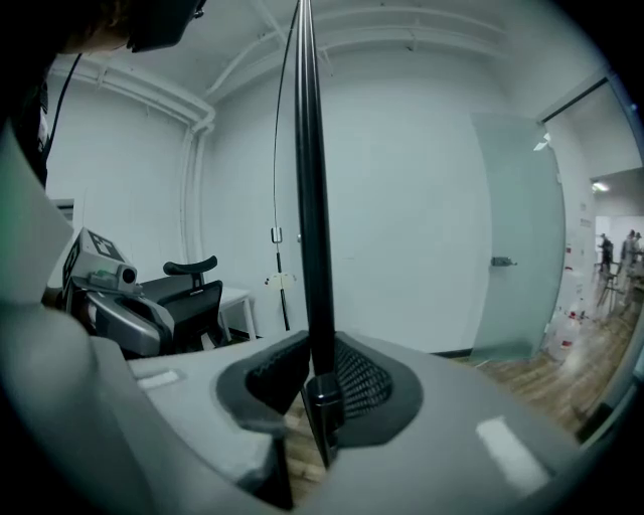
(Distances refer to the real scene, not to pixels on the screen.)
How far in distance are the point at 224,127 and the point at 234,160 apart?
2.132 feet

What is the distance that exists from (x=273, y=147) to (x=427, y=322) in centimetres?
218.3

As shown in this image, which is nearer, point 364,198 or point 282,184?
point 364,198

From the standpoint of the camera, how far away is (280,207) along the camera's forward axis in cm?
133.8

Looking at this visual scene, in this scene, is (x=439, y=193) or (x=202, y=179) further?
(x=202, y=179)

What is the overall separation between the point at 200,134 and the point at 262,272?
1929 millimetres

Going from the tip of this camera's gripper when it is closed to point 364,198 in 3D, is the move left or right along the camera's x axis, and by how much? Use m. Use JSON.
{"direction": "right", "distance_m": 0.343}

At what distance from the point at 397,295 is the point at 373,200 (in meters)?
0.79

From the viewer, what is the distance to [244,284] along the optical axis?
1.57 metres

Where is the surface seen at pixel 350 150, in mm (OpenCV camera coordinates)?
(236, -885, 1116)

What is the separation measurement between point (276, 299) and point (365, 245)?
39.81 inches

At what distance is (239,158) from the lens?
4.592 feet

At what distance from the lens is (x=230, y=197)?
1.48 metres

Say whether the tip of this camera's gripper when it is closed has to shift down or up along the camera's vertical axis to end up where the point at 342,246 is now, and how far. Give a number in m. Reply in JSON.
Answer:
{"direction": "up", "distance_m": 0.127}

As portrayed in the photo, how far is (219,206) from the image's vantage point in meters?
1.54

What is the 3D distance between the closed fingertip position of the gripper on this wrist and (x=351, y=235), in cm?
114.9

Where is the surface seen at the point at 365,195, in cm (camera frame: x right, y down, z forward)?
(34.3, -47.9, 113.8)

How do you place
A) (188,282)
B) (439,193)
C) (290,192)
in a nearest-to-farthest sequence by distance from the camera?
1. (188,282)
2. (439,193)
3. (290,192)

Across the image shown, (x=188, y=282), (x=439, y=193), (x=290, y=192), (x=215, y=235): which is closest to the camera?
(x=188, y=282)

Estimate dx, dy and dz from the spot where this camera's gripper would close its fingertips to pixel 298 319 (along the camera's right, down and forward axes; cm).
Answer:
(-23.5, 58.4, 134.7)

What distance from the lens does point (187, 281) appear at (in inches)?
29.23

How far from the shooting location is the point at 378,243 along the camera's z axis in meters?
1.16

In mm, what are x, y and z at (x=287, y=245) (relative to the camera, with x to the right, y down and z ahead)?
(-321, -92, 1365)

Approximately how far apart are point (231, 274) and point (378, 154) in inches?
74.92

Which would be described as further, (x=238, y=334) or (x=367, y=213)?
(x=238, y=334)

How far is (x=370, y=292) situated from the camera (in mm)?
1224

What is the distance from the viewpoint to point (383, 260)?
3.822ft
